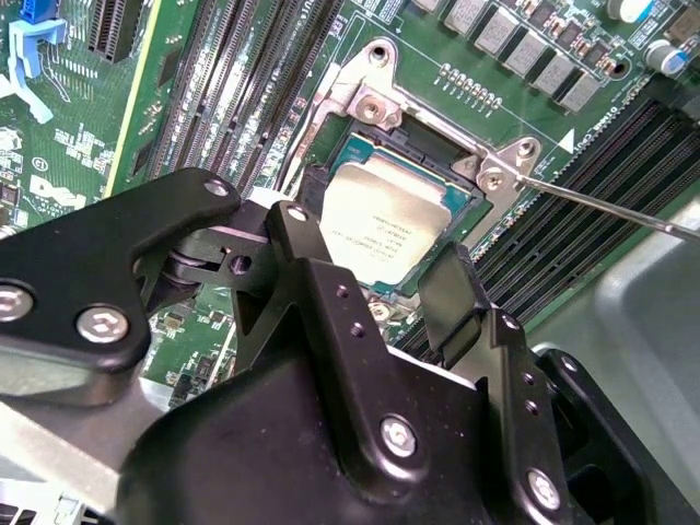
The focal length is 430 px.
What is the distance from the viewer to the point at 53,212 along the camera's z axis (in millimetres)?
160

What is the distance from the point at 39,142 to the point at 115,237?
0.321 feet

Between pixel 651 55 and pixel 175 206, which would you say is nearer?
pixel 175 206

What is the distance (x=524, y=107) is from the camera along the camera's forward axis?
0.431 feet

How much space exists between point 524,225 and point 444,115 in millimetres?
51

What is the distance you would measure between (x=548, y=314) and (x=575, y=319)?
0.011 m

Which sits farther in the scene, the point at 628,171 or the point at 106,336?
the point at 628,171

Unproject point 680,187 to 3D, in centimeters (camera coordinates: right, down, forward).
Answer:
(11.1, -2.4, 14.3)

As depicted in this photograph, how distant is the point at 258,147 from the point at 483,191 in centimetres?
7.7

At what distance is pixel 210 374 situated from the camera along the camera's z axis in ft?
0.710

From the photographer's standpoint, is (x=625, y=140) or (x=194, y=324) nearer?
(x=625, y=140)

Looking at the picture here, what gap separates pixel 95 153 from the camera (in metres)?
0.145

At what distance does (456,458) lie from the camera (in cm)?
7.4

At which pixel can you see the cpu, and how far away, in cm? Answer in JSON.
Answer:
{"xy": [383, 219], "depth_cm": 14.8}

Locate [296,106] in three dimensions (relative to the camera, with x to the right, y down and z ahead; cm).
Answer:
(-1.6, -4.7, 13.2)

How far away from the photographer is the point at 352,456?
6.1 cm

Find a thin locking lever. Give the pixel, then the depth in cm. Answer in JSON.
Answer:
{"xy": [613, 207], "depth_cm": 10.7}

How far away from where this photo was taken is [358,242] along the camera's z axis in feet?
0.505

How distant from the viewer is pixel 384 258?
15.8cm
